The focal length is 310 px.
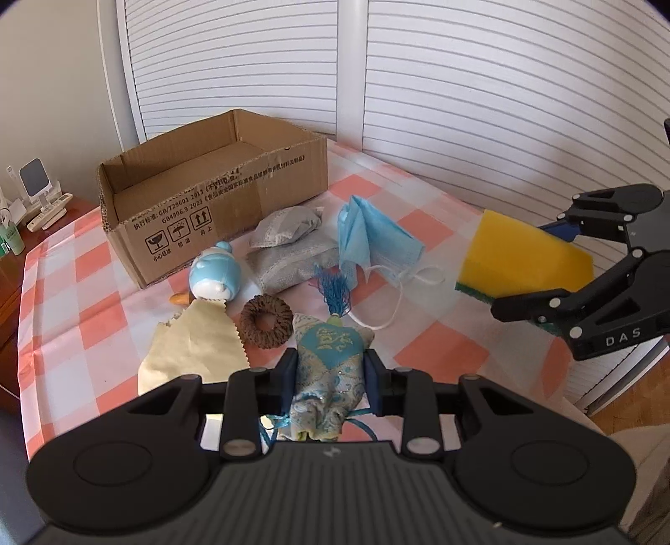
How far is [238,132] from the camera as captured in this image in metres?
0.477

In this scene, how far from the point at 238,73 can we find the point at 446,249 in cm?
57.2

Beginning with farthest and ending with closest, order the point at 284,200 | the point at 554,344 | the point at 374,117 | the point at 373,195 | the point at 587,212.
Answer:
the point at 374,117
the point at 373,195
the point at 284,200
the point at 554,344
the point at 587,212

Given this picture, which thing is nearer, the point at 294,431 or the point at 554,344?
the point at 294,431

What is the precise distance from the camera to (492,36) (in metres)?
0.289

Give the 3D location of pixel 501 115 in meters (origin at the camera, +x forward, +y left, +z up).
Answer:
(0.364, -0.251, 0.243)

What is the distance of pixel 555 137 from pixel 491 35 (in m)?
0.176

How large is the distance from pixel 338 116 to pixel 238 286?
0.381 meters

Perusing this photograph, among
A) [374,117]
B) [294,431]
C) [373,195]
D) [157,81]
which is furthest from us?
[157,81]

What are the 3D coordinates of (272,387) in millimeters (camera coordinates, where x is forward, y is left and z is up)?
(99, 20, -36)

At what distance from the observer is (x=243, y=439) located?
6.1 centimetres

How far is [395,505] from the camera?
0.042 metres

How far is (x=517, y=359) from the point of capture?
21.6 centimetres

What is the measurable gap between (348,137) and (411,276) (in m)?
0.338

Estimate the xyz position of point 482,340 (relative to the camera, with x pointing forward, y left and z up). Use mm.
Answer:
(227, -121, -48)

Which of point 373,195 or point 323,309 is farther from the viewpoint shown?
point 373,195

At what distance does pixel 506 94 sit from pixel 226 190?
40.0 centimetres

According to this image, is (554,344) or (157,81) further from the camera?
(157,81)

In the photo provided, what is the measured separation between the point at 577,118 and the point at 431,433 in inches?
19.17

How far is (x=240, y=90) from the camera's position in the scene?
57.1 cm

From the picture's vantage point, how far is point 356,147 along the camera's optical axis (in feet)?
1.684

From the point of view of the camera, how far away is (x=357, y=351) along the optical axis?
0.445ft

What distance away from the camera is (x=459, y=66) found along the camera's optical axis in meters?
0.345
